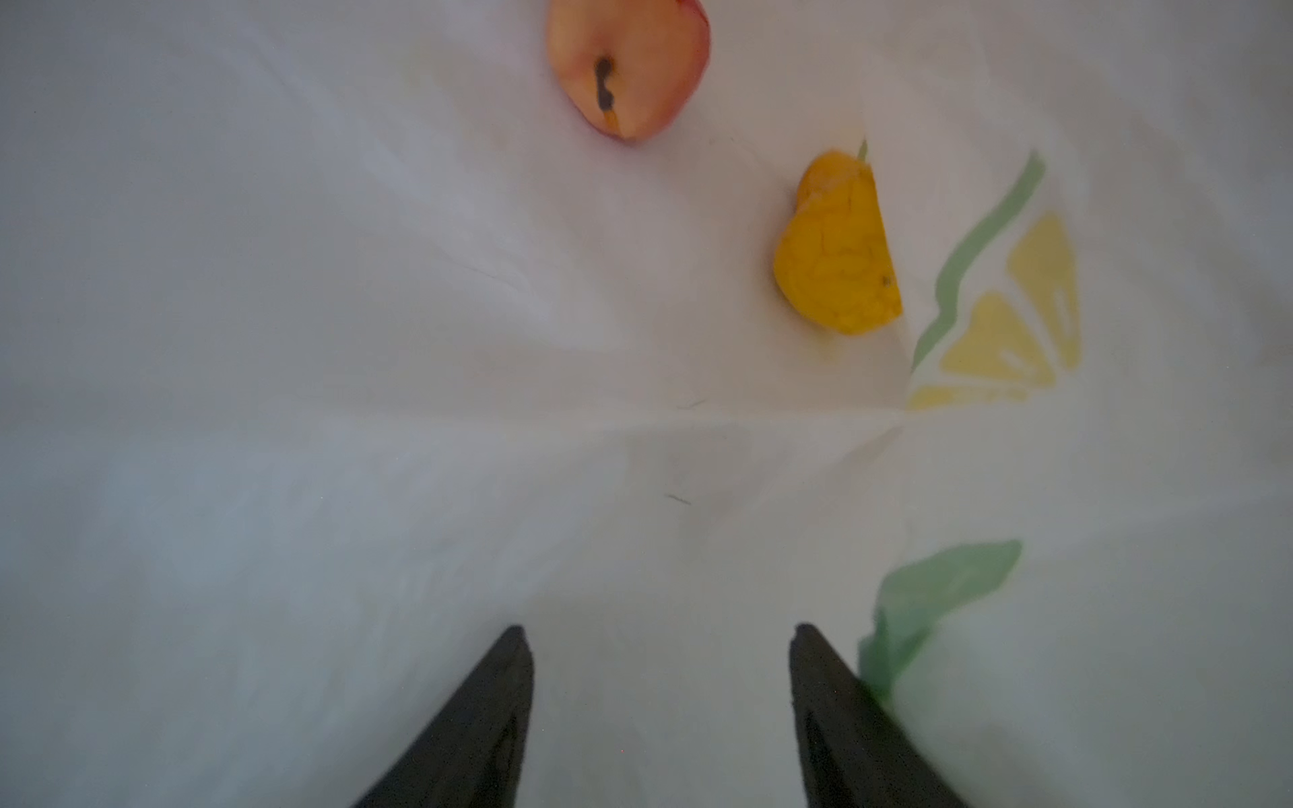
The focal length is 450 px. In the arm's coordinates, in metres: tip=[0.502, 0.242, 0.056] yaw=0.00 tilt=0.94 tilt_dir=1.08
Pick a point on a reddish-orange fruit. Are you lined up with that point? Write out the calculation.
Reddish-orange fruit: pixel (627, 66)
Where the gripper would land if lowered straight down: (577, 627)
Offset right in the image ≈ -0.003 m
Offset up in the image ≈ 0.166 m
Image right, in the arm's axes = (cos(yaw), sin(yaw)) = (cos(0.00), sin(0.00)) = (1.000, 0.000)
Image up, in the arm's axes = (-sin(yaw), cos(yaw)) = (0.000, 1.000)
Move = offset right · image right + offset up · image up = -0.003 · (1.000, 0.000) + 0.166 · (0.000, 1.000) = (-0.003, 0.166) m
New position = tip + move = (0.502, 0.242) + (-0.003, 0.166) = (0.499, 0.408) m
Length of the move = √((-0.003)² + 0.166²) = 0.166 m
Lined up (within 0.02 m)? 0.166 ≥ 0.02, so no
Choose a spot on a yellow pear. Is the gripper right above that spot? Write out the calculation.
Yellow pear: pixel (836, 244)
Where the gripper would land if lowered straight down: (577, 627)
Offset right in the image ≈ 0.087 m
Offset up in the image ≈ 0.128 m
Image right, in the arm's axes = (cos(yaw), sin(yaw)) = (cos(0.00), sin(0.00)) = (1.000, 0.000)
Image up, in the arm's axes = (-sin(yaw), cos(yaw)) = (0.000, 1.000)
Move = offset right · image right + offset up · image up = 0.087 · (1.000, 0.000) + 0.128 · (0.000, 1.000) = (0.087, 0.128) m
New position = tip + move = (0.502, 0.242) + (0.087, 0.128) = (0.589, 0.370) m
Length of the move = √(0.087² + 0.128²) = 0.155 m
Lined up (within 0.02 m)? 0.155 ≥ 0.02, so no
